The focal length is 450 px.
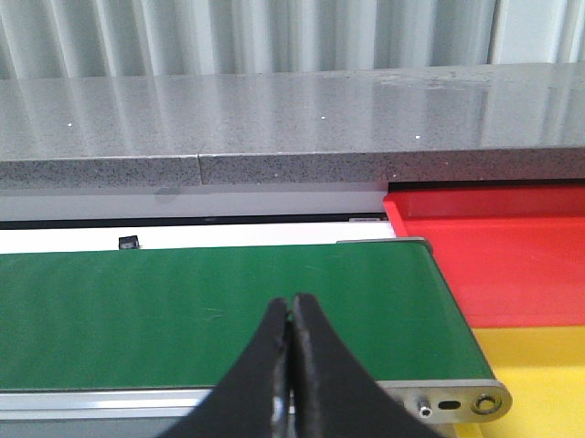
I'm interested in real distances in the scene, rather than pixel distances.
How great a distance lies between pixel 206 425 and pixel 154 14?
114.6 cm

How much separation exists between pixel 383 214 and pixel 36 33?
1.003 m

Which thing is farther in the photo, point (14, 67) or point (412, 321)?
point (14, 67)

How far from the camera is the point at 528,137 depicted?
0.533 metres

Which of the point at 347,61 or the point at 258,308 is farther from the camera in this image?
the point at 347,61

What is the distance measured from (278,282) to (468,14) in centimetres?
94.9

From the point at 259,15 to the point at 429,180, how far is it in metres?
0.708

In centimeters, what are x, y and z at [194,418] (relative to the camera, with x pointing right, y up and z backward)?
(-1.4, -3.0, -6.5)

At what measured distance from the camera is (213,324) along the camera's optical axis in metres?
0.294

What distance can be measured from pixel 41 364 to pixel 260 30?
948mm

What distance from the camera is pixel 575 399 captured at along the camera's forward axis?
306 millimetres

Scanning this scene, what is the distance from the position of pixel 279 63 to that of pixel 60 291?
900 millimetres

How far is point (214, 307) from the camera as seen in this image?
0.309 metres

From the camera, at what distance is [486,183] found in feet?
1.737

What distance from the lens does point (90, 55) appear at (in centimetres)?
111.5

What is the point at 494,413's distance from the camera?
0.244 m

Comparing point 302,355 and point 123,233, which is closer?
point 302,355

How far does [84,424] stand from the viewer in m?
0.254

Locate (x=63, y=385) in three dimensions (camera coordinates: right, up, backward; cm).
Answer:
(-12.6, -9.9, -25.3)

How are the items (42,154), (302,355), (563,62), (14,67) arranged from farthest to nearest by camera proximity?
(14,67)
(563,62)
(42,154)
(302,355)

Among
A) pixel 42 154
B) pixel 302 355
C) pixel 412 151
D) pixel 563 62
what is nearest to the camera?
pixel 302 355

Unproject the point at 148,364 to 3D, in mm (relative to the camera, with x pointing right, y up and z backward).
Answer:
(-82, -91, -264)

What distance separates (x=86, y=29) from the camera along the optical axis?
3.575 ft
